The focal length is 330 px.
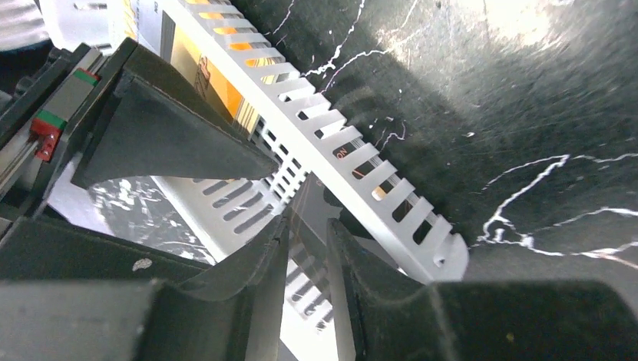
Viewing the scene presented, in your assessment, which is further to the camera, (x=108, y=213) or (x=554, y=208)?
(x=108, y=213)

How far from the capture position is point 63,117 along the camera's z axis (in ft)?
0.349

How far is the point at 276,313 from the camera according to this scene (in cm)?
11.6

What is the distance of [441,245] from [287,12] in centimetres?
11.0

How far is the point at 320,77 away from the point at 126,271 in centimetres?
10.1

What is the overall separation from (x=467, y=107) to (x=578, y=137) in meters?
0.031

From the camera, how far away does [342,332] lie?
0.314 feet

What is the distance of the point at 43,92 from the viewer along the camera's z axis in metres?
0.107

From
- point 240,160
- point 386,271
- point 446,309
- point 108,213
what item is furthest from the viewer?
point 108,213

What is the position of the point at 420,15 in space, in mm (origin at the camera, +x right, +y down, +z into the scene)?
(32, -52, 106)

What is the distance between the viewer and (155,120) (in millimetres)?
143

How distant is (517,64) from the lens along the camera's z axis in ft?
0.313

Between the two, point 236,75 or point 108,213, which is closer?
point 236,75

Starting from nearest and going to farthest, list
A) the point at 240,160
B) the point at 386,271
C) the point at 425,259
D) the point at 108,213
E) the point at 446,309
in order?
the point at 446,309 < the point at 386,271 < the point at 425,259 < the point at 240,160 < the point at 108,213

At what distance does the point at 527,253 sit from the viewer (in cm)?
11.5

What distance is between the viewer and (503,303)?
0.032m

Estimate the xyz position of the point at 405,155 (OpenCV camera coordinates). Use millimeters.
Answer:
(33, -10, 130)

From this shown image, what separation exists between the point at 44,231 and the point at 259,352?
6.7 cm

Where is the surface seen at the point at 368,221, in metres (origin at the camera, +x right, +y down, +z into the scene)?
(0.016, 0.014, 0.110)

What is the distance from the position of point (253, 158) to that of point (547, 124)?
116 millimetres

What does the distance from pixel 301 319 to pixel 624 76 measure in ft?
0.501

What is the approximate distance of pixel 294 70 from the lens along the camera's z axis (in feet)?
0.469

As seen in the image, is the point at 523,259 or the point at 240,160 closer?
the point at 523,259
